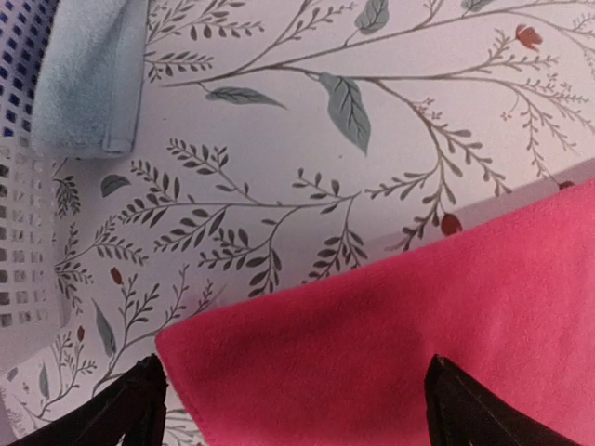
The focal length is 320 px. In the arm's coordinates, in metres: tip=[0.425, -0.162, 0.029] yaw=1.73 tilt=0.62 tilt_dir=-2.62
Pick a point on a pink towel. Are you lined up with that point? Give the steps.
Pink towel: pixel (317, 364)
Spot straight below the gripper: (306, 364)
Error right in the image ≈ 0.004 m
Error up in the image ≈ 0.000 m
Image right, in the arm's axes = (cos(yaw), sin(yaw)) = (cos(1.73), sin(1.73)) = (-0.159, 0.987)
Image up, in the arm's axes = (-sin(yaw), cos(yaw)) = (-0.987, -0.159)
Move = error right × image right + error up × image up = 0.004 × (-0.159, 0.987) + 0.000 × (-0.987, -0.159) = (-0.001, 0.004) m
Target = tip + move = (0.425, -0.162) + (-0.001, 0.004) = (0.424, -0.158) m
Distance to move = √((-0.001)² + 0.004²) = 0.004 m
Lined up (within 0.02 m)? 0.004 < 0.02, so yes
